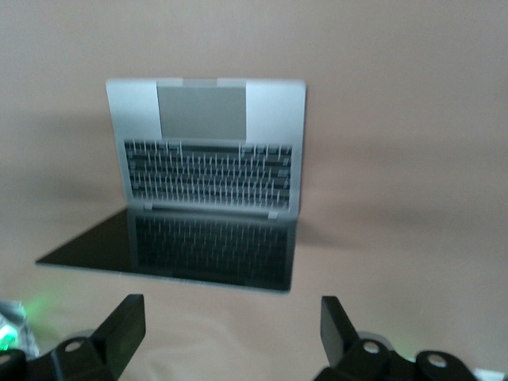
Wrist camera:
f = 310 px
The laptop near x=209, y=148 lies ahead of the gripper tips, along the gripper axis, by 12.9 inches.
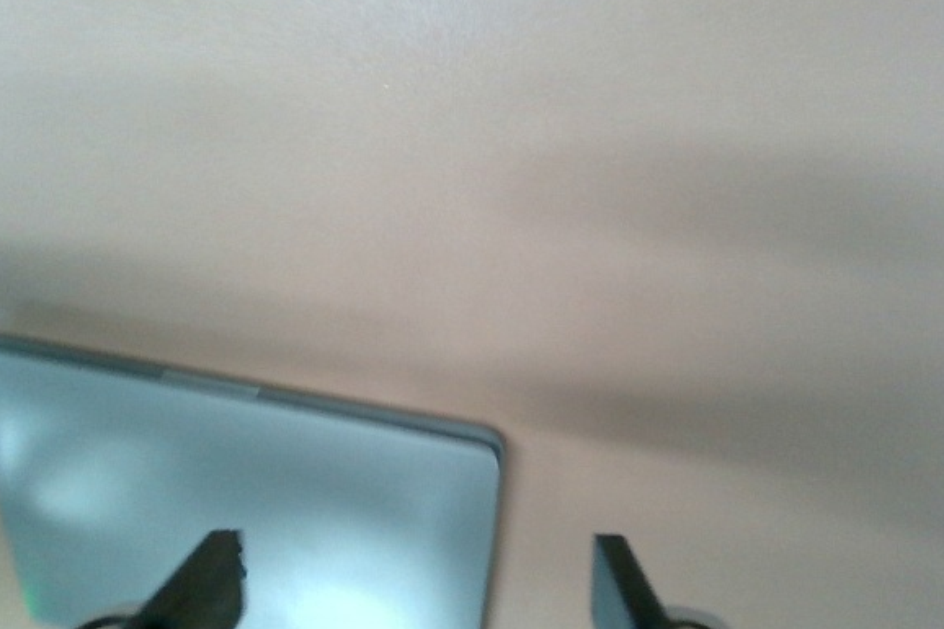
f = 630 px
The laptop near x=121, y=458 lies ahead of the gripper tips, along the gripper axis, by 7.3 inches.
